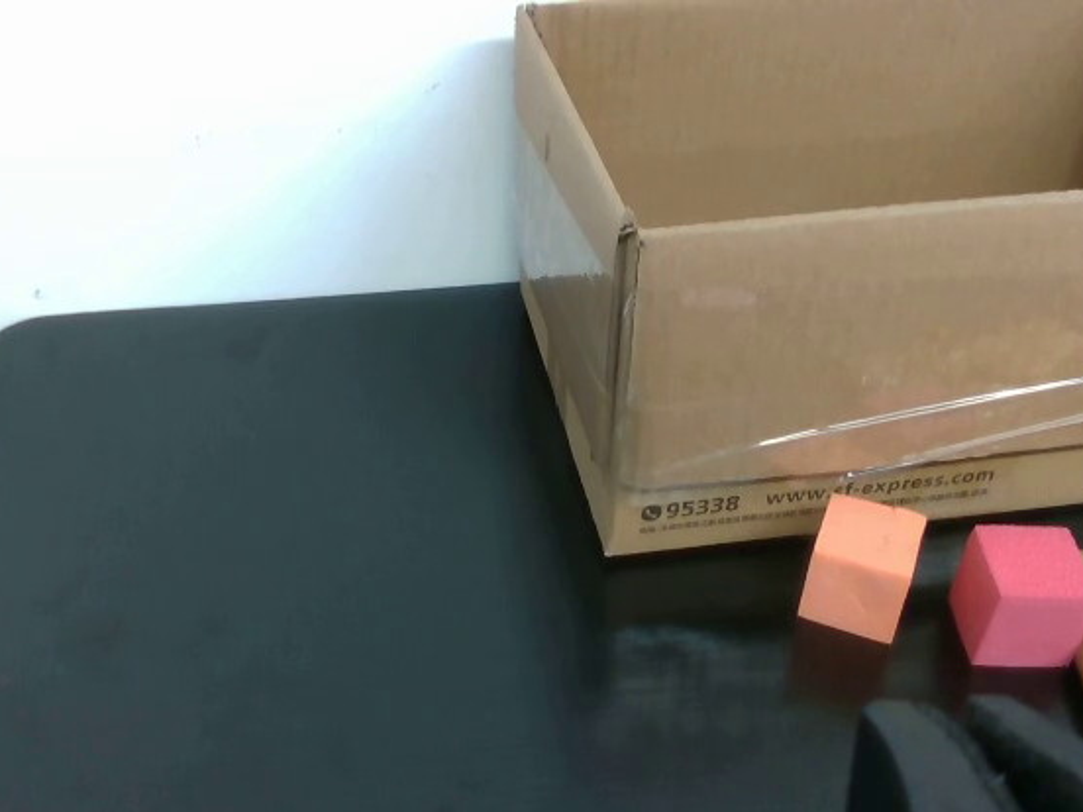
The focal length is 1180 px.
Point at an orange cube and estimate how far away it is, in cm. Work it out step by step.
Pixel: (862, 565)
Opposite edges: (845, 633), (877, 503)
Apparent span = √((877 - 845)² + (633 - 503)²) = 134 px
True span ≈ 5.0 cm
Depth = focal length × true span / apparent span = 1180 × 5.0 / 134 = 44.0 cm
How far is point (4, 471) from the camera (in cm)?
51.8
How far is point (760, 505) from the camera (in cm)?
46.0
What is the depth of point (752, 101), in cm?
56.8
